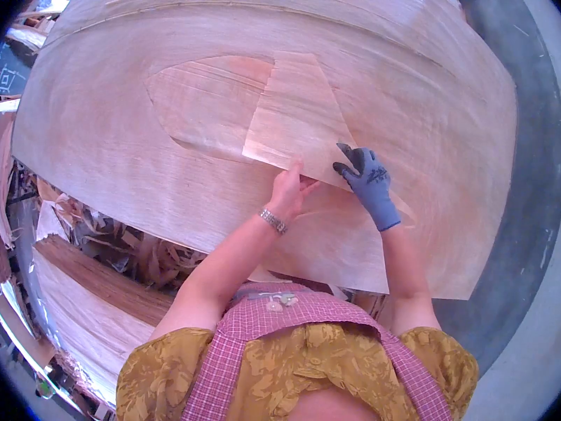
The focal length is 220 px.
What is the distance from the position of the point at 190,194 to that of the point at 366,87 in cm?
52.8

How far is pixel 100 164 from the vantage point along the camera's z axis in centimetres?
45.3

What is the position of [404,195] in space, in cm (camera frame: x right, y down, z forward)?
(35.1, -4.1, 53.7)

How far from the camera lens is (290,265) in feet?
1.84

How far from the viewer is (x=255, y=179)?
50.0 centimetres

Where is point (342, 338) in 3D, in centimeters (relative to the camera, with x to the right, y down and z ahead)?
(6.7, 14.5, 20.4)

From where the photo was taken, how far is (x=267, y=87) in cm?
44.4

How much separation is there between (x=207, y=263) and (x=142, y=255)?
1147mm

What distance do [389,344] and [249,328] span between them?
18.4 centimetres

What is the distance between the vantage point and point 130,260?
1171mm

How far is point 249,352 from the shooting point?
0.18 meters

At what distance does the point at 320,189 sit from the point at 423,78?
20.10 inches

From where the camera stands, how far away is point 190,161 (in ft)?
1.53

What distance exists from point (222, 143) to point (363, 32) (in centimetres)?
54.8

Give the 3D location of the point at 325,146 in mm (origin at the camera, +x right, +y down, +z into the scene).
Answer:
(104, -146, 472)

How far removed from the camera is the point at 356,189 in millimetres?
426

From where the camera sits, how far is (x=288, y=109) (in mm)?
458

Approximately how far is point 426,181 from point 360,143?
10.19 inches
